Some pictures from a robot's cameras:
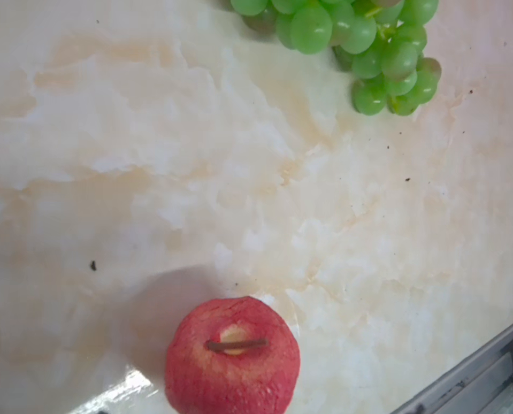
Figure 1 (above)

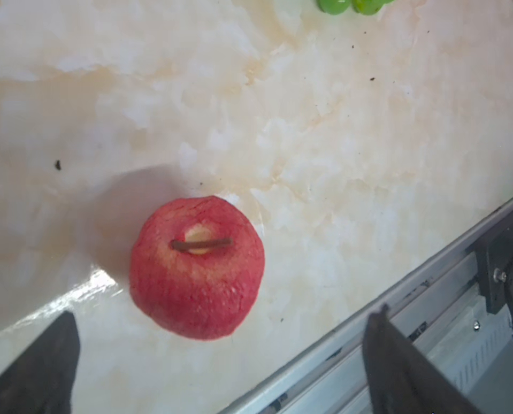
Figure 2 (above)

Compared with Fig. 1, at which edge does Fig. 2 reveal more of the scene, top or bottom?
bottom

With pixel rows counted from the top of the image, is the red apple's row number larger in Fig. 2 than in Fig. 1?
no

